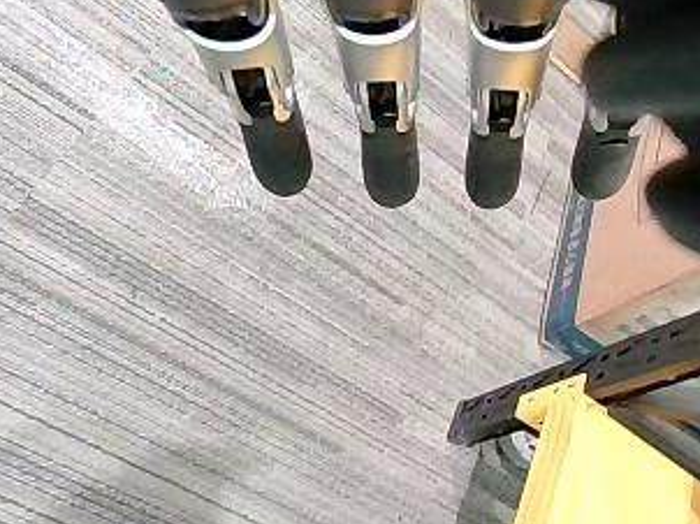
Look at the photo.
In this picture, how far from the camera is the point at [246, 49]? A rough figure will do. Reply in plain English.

From the viewpoint of this photo, the point at [246, 49] is 13 cm away.

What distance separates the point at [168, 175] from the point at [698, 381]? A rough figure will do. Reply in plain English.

Between the point at [168, 175] and the point at [698, 381], the distance is 53 cm.

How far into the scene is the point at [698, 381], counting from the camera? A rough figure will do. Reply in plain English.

The distance between the lens and the point at [698, 381] is 54 cm.

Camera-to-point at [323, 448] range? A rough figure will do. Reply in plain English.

Measured from the camera, the point at [323, 448] is 69 cm away.

